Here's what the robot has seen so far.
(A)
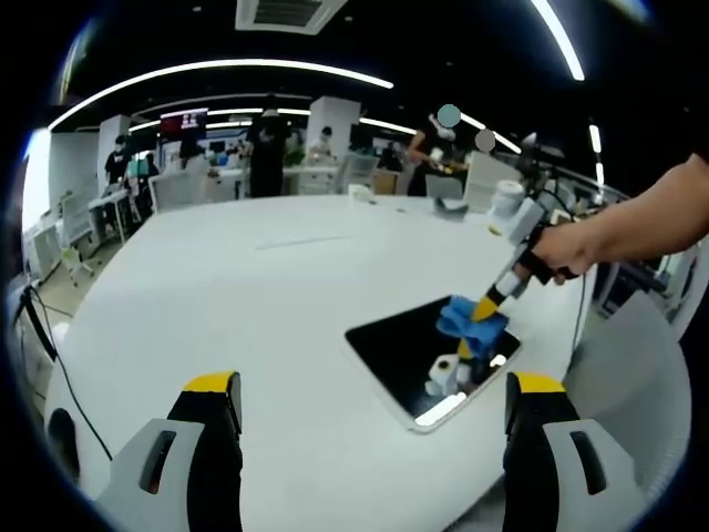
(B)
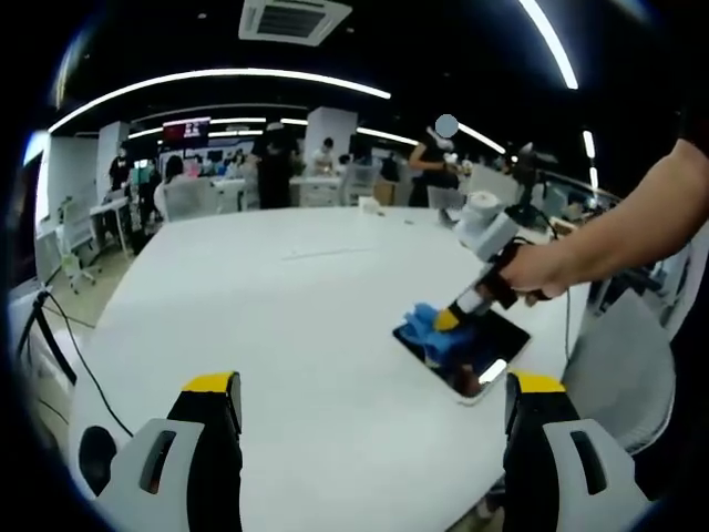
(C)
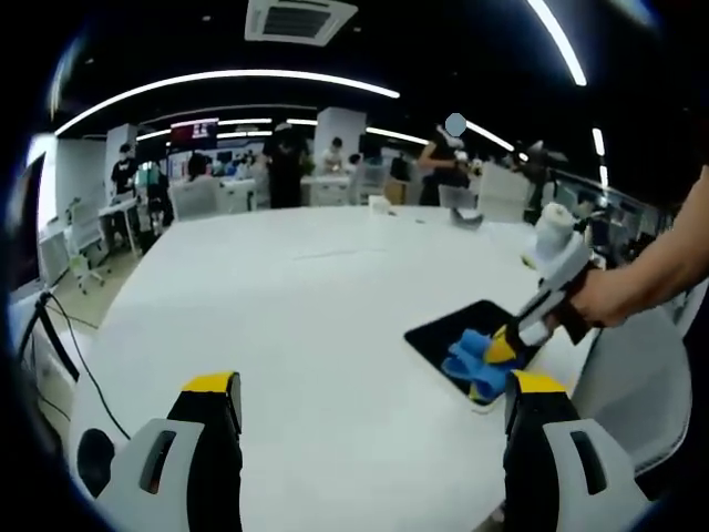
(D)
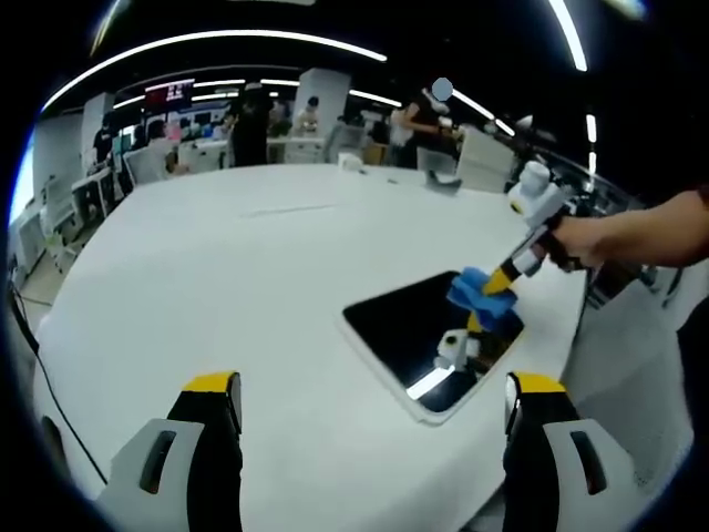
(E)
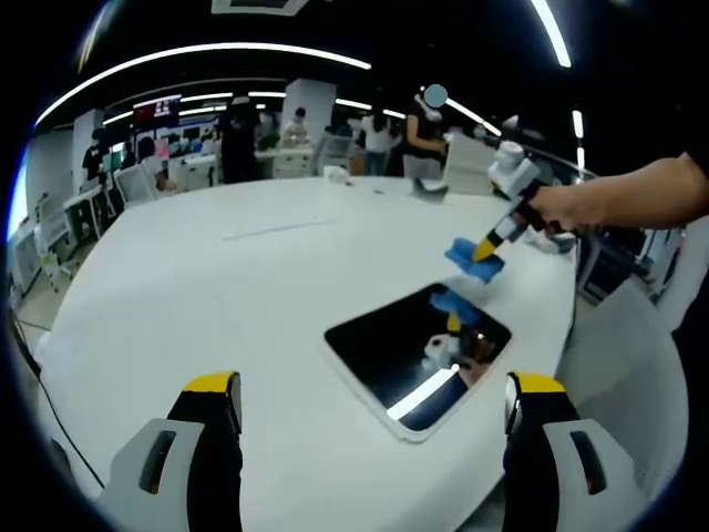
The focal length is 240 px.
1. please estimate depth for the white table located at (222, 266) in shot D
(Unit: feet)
It's roughly 1.0 feet from the lens.
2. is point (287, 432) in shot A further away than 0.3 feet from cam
Yes.
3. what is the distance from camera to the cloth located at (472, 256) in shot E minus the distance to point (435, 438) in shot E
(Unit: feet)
I'd say 0.6 feet.
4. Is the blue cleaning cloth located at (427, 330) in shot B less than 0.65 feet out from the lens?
No.
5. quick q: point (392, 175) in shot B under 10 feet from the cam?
No.
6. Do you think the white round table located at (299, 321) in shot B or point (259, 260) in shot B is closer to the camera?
That's the white round table located at (299, 321) in shot B.
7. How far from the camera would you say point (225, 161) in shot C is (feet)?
Depth: 13.4 feet.
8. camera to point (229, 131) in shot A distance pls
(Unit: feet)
Approximately 12.7 feet.
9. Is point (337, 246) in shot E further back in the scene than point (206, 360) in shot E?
Yes.
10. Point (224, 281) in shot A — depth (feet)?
Somewhere near 1.2 feet.
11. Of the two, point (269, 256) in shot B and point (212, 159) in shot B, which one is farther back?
Point (212, 159) in shot B, I'd say.
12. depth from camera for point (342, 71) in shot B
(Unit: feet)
Somewhere near 10.0 feet.
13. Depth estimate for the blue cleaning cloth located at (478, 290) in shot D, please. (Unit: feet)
Looks like 1.0 feet.
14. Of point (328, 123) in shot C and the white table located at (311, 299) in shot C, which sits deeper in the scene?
Point (328, 123) in shot C.
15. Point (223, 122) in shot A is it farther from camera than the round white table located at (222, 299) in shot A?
Yes.
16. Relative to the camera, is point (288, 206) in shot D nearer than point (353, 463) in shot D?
No.
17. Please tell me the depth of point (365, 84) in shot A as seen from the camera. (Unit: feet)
Its depth is about 13.0 feet.
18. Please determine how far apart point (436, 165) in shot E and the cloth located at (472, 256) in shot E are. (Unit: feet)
roughly 4.8 feet
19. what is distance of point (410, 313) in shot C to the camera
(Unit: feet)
Roughly 1.3 feet from the viewpoint.
